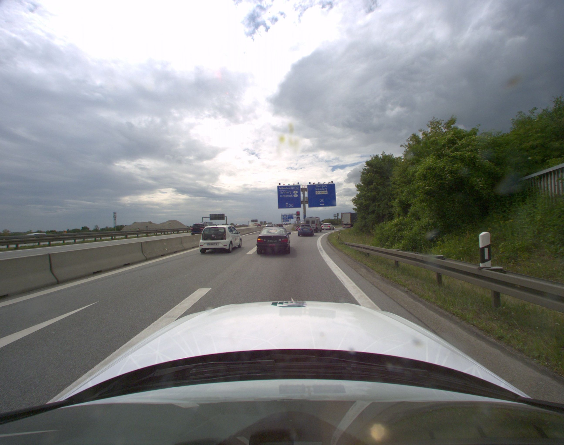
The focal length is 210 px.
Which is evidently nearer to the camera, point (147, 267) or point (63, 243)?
point (147, 267)

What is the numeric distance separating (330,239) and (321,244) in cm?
396

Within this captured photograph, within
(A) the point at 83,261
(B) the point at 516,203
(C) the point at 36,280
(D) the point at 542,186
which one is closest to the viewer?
(C) the point at 36,280

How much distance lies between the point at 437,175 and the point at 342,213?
46.4 metres

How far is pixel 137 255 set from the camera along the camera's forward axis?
29.2ft

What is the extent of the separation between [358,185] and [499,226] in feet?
57.4

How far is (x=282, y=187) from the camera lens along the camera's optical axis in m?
52.2

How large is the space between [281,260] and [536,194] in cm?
889

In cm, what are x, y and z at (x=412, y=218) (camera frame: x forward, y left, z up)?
(1260, -754, 19)

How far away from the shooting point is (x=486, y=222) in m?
8.46

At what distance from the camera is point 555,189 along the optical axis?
5169mm

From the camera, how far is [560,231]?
16.5 feet

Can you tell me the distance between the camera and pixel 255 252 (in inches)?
439

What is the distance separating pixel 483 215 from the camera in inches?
370

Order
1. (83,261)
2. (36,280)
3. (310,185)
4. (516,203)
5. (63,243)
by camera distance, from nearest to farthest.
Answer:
(36,280) < (83,261) < (516,203) < (63,243) < (310,185)

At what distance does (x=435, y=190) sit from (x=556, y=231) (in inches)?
194

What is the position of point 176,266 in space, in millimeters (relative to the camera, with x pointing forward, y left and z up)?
(7679, 3976, -1639)

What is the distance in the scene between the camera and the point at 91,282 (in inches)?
233

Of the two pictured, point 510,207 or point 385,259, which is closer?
point 385,259

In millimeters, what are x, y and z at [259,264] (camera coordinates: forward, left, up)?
(7808, 991, -1573)

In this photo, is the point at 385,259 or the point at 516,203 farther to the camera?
the point at 516,203

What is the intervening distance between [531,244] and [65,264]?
13.7 meters

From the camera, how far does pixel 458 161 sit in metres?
9.04
